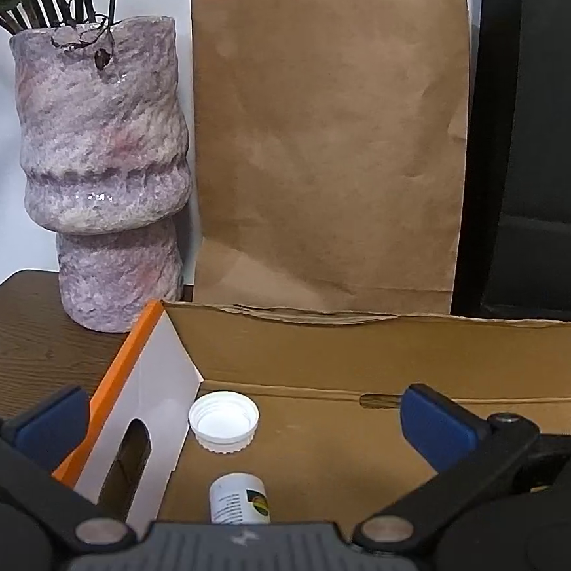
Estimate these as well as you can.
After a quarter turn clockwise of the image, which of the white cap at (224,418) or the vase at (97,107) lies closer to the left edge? the white cap
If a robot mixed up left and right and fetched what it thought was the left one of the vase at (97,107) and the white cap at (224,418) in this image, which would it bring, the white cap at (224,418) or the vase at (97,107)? the white cap
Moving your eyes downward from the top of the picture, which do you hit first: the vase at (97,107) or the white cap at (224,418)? the vase
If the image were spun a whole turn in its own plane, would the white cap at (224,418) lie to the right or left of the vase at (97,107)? right
